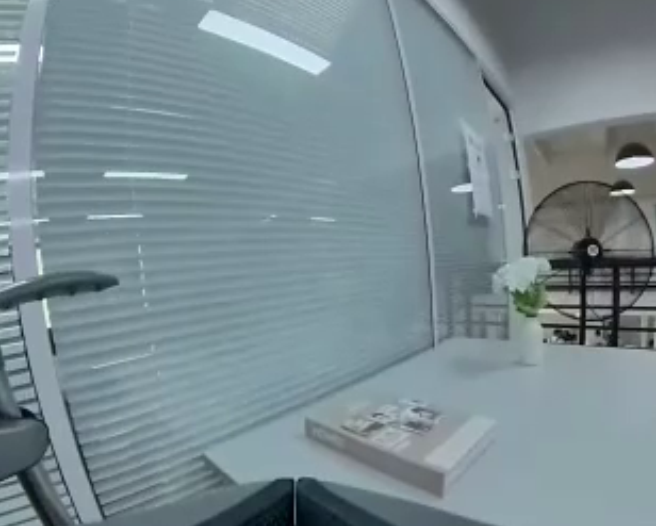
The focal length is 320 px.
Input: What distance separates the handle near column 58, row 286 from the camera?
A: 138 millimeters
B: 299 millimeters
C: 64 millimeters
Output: A
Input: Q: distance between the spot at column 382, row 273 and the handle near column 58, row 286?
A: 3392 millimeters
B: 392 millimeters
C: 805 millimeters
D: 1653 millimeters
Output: C
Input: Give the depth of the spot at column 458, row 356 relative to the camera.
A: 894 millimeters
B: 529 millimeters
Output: A
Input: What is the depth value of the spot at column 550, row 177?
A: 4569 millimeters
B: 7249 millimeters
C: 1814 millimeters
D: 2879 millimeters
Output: D
